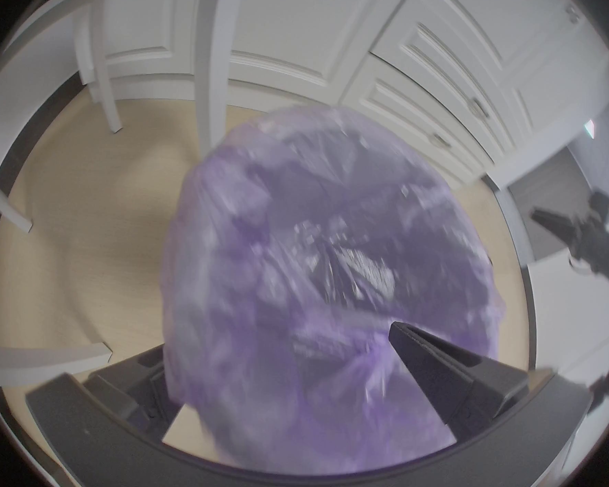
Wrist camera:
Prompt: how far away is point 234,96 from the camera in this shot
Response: 37.4 cm

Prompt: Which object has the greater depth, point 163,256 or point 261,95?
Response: point 261,95

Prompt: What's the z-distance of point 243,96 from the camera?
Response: 38.0 cm

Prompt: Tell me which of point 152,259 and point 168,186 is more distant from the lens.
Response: point 168,186

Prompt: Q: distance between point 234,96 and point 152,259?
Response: 45.4 cm

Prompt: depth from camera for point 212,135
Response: 17.0 cm

